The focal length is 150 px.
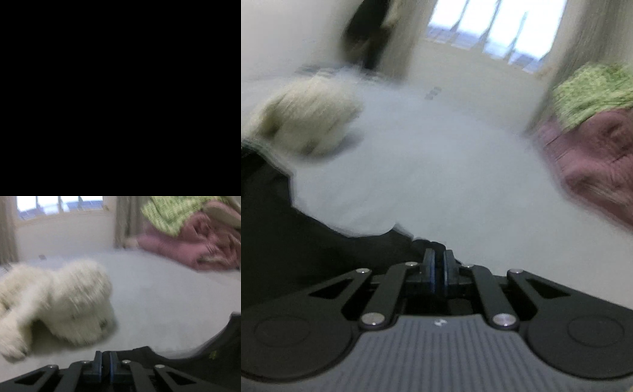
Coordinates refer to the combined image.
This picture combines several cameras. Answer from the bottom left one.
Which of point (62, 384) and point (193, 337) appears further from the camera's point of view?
point (193, 337)

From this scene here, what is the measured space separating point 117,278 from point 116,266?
0.567ft

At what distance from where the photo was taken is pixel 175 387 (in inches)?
2.53

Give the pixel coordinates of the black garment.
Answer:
[199,371]

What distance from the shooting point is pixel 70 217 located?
1.888 metres

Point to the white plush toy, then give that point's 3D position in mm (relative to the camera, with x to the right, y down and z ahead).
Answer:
(50,304), at (-91, 13, 189)

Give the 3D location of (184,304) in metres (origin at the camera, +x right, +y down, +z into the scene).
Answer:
(0.154, 0.020, 0.346)

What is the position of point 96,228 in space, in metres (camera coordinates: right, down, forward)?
(-0.315, -0.930, 2.027)

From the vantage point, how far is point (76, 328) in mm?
218

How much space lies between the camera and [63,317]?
20.7 centimetres

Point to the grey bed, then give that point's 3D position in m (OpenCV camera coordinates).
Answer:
(158,304), at (0.085, 0.023, 0.340)

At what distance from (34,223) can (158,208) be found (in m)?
1.781

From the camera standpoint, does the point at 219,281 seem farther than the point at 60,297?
Yes

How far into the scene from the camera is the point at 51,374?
73 mm

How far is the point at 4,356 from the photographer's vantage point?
0.584 feet

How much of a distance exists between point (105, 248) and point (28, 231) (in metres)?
1.152

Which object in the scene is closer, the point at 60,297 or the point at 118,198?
the point at 60,297

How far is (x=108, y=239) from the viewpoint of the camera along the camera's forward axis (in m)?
2.117

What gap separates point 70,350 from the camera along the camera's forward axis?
0.681ft

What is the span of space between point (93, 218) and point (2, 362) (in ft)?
7.077
